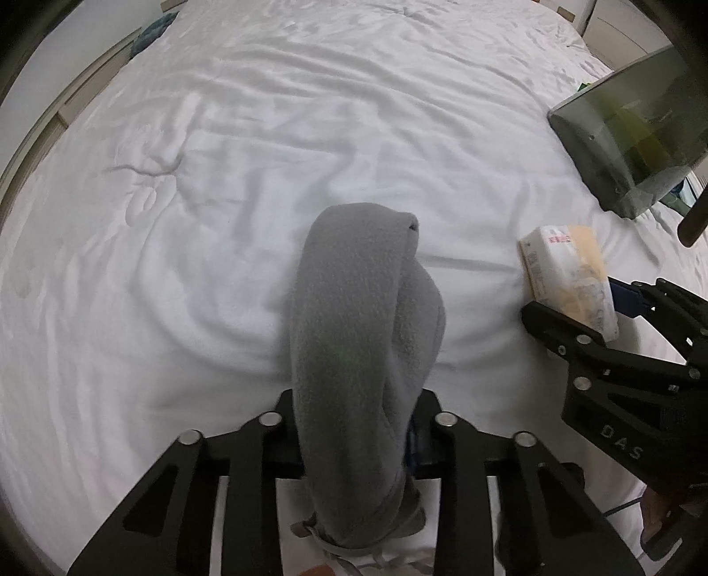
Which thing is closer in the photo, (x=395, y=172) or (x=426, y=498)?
(x=426, y=498)

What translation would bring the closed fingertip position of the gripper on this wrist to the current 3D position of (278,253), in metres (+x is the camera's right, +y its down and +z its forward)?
(-0.040, -0.058, 0.006)

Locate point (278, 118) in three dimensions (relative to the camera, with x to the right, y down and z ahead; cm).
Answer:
(-5.9, -13.8, 17.0)

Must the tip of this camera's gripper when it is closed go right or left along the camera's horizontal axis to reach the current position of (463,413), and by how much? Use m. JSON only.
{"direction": "right", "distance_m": 0.049}

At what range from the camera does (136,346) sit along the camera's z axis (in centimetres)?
11.7

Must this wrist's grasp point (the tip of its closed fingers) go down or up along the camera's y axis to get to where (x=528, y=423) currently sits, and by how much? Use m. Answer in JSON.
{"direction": "down", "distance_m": 0.027}

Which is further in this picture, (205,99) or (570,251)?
(205,99)

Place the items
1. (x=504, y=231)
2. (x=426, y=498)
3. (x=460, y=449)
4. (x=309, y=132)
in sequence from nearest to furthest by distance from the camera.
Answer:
1. (x=460, y=449)
2. (x=426, y=498)
3. (x=504, y=231)
4. (x=309, y=132)

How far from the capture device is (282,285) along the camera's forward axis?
0.132 metres

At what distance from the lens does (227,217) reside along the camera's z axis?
0.470 ft

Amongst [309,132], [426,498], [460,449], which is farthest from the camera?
[309,132]

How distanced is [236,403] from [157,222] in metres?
0.131

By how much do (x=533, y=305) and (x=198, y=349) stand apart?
171 mm

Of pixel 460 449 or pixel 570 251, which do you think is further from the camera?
pixel 570 251

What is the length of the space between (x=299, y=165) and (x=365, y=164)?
4.2 cm

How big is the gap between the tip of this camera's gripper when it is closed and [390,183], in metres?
0.106

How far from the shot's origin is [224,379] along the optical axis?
0.374 ft

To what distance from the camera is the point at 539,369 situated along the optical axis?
4.46 inches

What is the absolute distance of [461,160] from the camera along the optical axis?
15.4cm

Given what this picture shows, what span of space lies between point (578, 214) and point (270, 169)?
0.724ft

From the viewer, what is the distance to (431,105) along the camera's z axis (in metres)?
0.167

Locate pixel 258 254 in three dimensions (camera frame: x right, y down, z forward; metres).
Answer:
(-0.051, -0.023, 0.136)

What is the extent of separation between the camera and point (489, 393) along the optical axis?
11.0 cm

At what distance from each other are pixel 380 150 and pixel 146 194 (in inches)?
6.97

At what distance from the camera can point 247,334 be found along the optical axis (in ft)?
0.403

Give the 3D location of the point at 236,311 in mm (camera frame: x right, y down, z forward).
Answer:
(-59, 6, 127)

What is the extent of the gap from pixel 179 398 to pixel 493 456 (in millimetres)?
138
